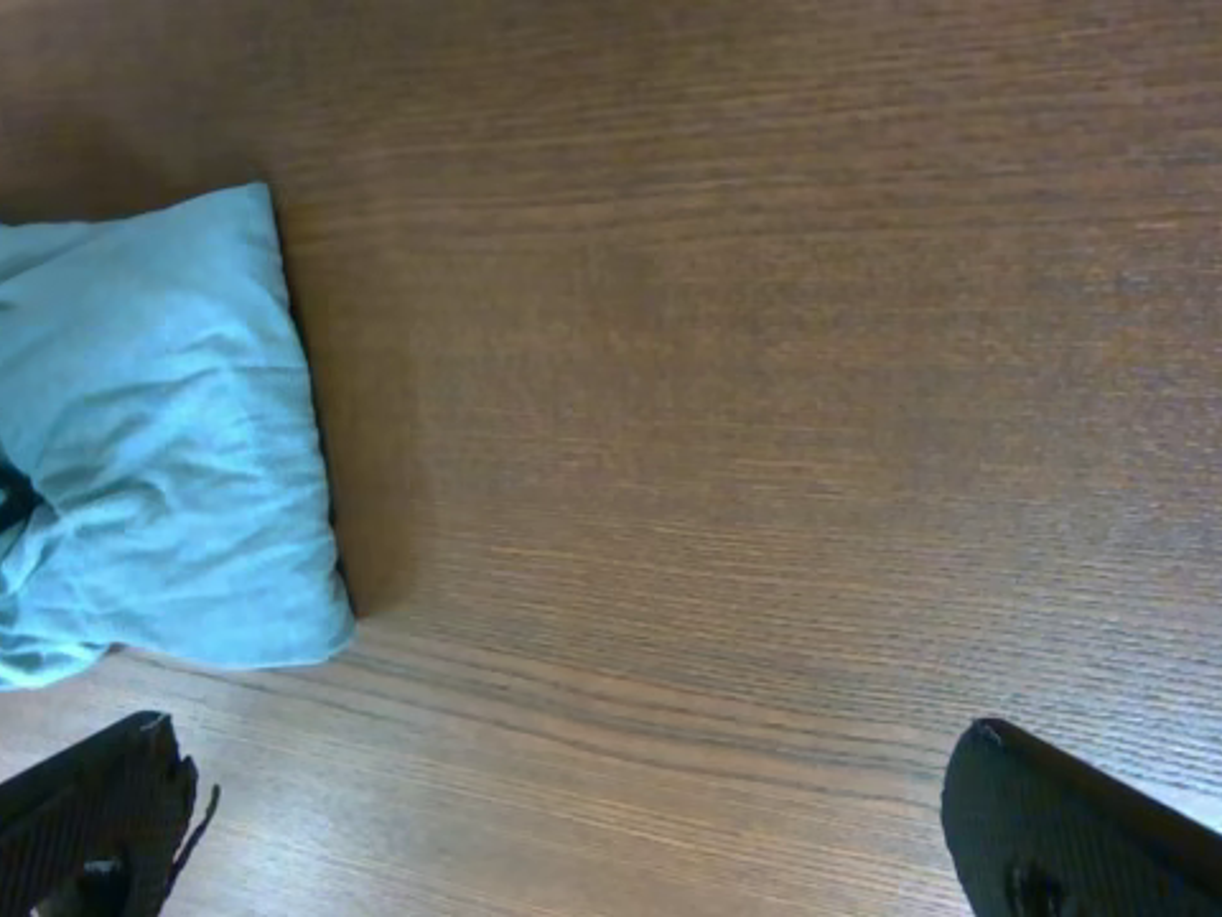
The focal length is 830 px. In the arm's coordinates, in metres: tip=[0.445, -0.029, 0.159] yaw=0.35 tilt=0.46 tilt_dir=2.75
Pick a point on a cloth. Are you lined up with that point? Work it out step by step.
Cloth: pixel (77, 347)
Where the gripper would land: (757, 507)
Gap right in the picture ≈ -0.231 m
Gap up in the picture ≈ 0.048 m
Picture right, in the arm's axes = (cos(yaw), sin(yaw)) = (cos(0.35), sin(0.35)) = (0.939, 0.343)
Picture up, in the arm's axes = (-sin(yaw), cos(yaw)) = (-0.343, 0.939)
Move = gap right * picture right + gap up * picture up = -0.231 * (0.939, 0.343) + 0.048 * (-0.343, 0.939) = (-0.233, -0.034) m
Goal = tip + move = (0.445, -0.029) + (-0.233, -0.034) = (0.212, -0.063) m
Length of the move = sqrt((-0.233)^2 + (-0.034)^2) = 0.235 m
Lined up (within 0.02 m)? 0.235 >= 0.02, so no
